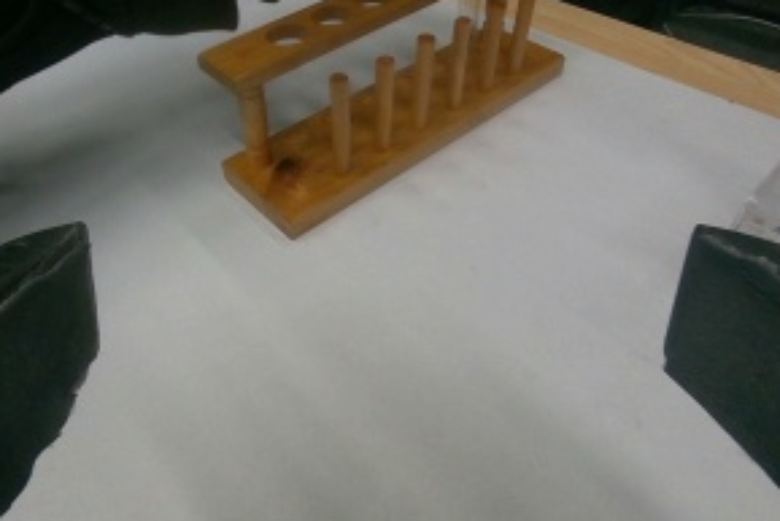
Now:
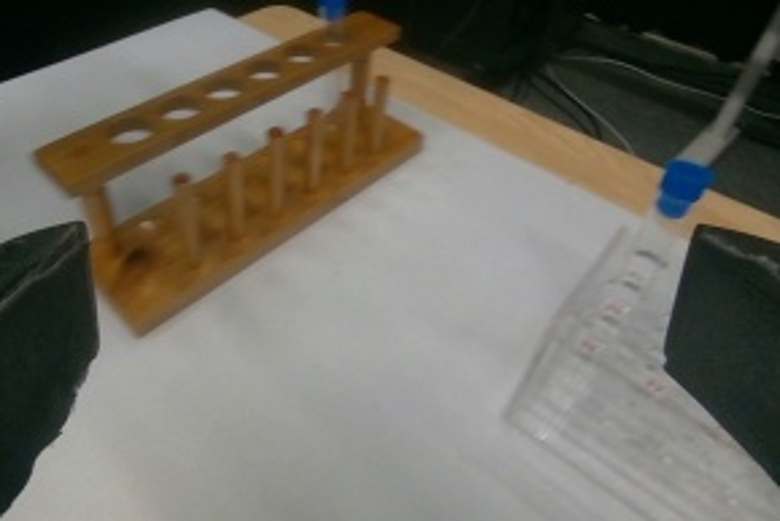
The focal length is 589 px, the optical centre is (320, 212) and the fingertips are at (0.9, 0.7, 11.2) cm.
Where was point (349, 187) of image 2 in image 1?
[490, 106]
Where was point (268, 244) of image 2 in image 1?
[413, 158]
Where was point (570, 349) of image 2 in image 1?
[772, 226]
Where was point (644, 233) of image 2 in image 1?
out of view
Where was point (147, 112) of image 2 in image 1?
[301, 19]
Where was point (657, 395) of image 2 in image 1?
out of view
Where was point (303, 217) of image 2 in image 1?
[445, 133]
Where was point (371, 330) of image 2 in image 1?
[525, 238]
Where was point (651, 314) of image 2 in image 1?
out of view
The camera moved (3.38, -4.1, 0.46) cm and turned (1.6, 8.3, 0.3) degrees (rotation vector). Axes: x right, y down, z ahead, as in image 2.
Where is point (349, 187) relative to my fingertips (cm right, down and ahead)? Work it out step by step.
In image 1: (490, 106)
Lens distortion: small
Without the rotation = (490, 106) rotated by (-1.6, -8.3, -0.3) degrees = (400, 125)
Shift in y = 125 − 187 = -62 px
Pixels from centre = 125 − 212 = -87 px
Depth = (focal length × move down − pixels from centre × move ahead) ÷ shift = (589 × (-4.1) − (-87) × 0.46) ÷ (-62) = (-2414.9 − (-40.02)) ÷ (-62) = -2374.88 ÷ (-62) = 38.3 cm
Right of the camera = (x − centre x) × depth ÷ focal length = (349 − 320) × 38.3 ÷ 589 = 1.9 cm
Down from the camera = (y − centre y) × depth ÷ focal length = (187 − 212) × 38.3 ÷ 589 = -1.6 cm
From the fingertips = (right, down, depth) − fingertips = (1.9, -1.6, 38.3) − (0.9, 0.7, 11.2) = (1.0, -2.3, 27.1) cm
Between the fingers? no
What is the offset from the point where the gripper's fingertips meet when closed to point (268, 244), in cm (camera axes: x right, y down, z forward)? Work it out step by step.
In image 1: (413, 158)
Lens distortion: small
Without the rotation = (413, 158) rotated by (-1.6, -8.3, -0.3) degrees = (327, 175)
Shift in y = 175 − 244 = -69 px
Pixels from centre = 175 − 212 = -37 px
Depth = (focal length × move down − pixels from centre × move ahead) ÷ shift = (589 × (-4.1) − (-37) × 0.46) ÷ (-69) = (-2414.9 − (-17.02)) ÷ (-69) = -2397.88 ÷ (-69) = 34.8 cm
Right of the camera = (x − centre x) × depth ÷ focal length = (268 − 320) × 34.8 ÷ 589 = -3.1 cm
Down from the camera = (y − centre y) × depth ÷ focal length = (244 − 212) × 34.8 ÷ 589 = 1.9 cm
From the fingertips = (right, down, depth) − fingertips = (-3.1, 1.9, 34.8) − (0.9, 0.7, 11.2) = (-4.0, 1.2, 23.6) cm
Between the fingers? no
